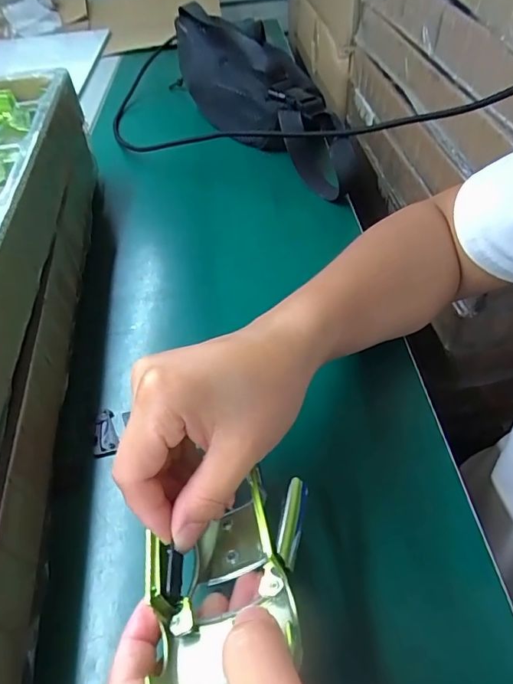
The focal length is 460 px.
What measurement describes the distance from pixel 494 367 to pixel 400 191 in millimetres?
239

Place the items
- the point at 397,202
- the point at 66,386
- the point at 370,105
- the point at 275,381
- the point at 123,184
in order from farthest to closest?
the point at 370,105
the point at 397,202
the point at 123,184
the point at 66,386
the point at 275,381

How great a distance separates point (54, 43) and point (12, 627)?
3.717 feet

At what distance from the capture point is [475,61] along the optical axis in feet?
1.32

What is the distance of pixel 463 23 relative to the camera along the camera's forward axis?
1.360 feet

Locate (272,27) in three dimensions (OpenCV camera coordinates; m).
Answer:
(0.036, -0.697, 1.048)

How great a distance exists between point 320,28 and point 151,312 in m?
0.68

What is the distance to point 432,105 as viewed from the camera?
0.47 m

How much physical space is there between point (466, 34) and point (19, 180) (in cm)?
39.1

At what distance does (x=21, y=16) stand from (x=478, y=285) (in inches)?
41.16

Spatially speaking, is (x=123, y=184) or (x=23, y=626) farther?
(x=123, y=184)

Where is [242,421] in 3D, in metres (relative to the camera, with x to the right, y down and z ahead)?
(-0.006, 0.033, 0.188)

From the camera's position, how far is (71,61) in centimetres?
107.8

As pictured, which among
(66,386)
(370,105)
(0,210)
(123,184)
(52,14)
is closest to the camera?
(0,210)

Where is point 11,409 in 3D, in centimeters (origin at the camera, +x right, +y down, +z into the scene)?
(-12.8, 3.5, 23.5)

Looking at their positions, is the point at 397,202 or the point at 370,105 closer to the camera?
the point at 397,202

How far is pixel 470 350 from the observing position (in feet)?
1.55

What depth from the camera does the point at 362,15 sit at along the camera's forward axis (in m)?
0.65

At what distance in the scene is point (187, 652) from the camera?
6.87 inches

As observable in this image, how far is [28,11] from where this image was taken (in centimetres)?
92.4

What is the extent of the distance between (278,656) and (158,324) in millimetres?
273

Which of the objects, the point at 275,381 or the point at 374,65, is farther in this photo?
the point at 374,65

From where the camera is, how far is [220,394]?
184 millimetres
